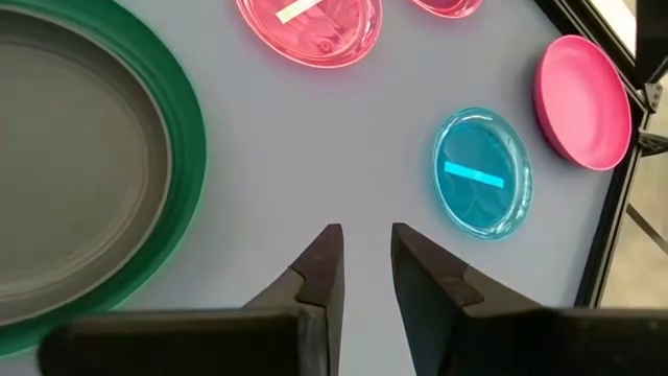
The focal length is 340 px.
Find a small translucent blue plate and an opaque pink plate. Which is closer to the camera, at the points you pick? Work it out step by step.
Small translucent blue plate: at (483, 172), depth ≈ 41.3 cm
Opaque pink plate: at (580, 98), depth ≈ 51.4 cm
Compare the depths: 41.3 < 51.4
Closer: small translucent blue plate
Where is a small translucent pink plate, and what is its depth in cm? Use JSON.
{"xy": [320, 31], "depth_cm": 35.2}
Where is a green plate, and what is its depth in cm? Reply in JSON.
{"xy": [98, 19], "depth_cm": 24.6}
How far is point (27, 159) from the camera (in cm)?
23.4
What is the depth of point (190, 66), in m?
0.29
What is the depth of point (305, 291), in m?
0.07
